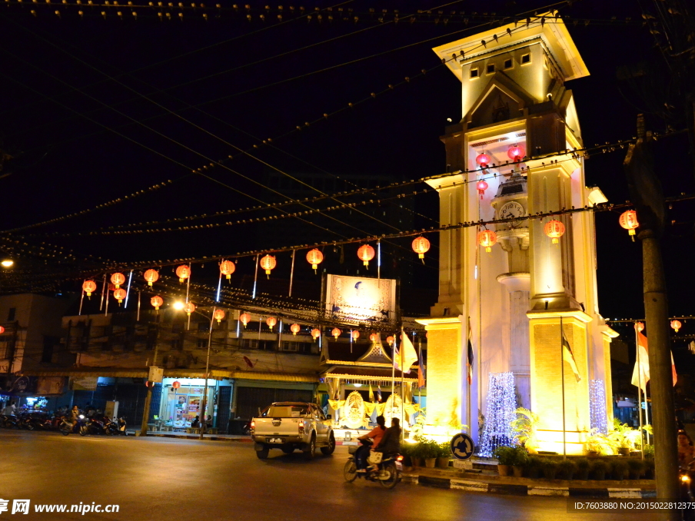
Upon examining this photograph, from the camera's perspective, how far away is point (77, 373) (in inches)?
1464

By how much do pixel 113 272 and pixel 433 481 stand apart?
44.2 ft

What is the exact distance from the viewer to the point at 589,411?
17.8 meters

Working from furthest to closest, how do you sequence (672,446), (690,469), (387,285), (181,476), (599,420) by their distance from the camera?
(387,285) → (599,420) → (181,476) → (690,469) → (672,446)

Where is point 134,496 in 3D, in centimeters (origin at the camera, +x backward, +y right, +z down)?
(-1015, -377, 420)

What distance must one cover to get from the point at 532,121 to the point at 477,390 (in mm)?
9645

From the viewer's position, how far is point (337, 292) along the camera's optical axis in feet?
107

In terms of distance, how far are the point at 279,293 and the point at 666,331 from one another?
34783 mm

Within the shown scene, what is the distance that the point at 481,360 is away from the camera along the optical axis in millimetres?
20989

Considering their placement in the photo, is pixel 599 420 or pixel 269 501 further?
pixel 599 420

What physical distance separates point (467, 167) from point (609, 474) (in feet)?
37.7

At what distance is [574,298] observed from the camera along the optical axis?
18772 mm

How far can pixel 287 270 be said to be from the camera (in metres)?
57.7

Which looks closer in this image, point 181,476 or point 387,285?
point 181,476

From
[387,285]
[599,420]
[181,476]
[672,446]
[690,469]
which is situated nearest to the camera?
[672,446]

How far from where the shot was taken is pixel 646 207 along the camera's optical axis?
6883mm

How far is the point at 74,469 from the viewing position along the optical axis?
13621mm

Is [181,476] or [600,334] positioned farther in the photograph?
[600,334]

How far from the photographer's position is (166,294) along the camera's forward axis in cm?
2805

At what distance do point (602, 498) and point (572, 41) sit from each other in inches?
672

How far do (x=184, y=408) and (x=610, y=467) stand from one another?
29.4 metres

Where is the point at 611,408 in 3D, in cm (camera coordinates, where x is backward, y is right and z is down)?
(-2078, 964, 540)

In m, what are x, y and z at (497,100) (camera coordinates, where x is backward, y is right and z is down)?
(-21.38, 5.61, -6.01)
